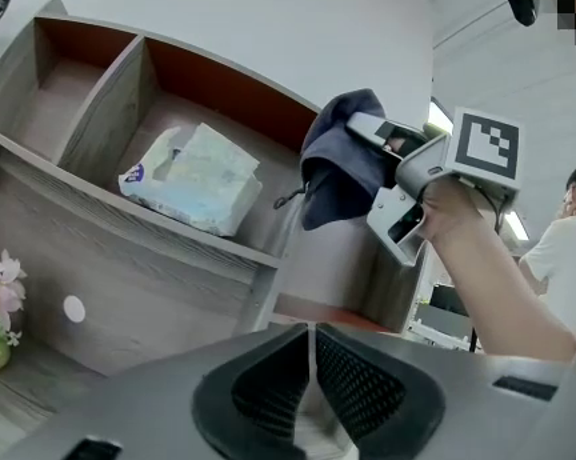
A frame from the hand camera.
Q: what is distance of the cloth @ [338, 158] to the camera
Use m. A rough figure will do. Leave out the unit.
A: 0.21
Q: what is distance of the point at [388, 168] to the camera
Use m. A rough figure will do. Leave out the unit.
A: 0.19
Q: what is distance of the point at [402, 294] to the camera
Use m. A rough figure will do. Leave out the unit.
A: 0.34
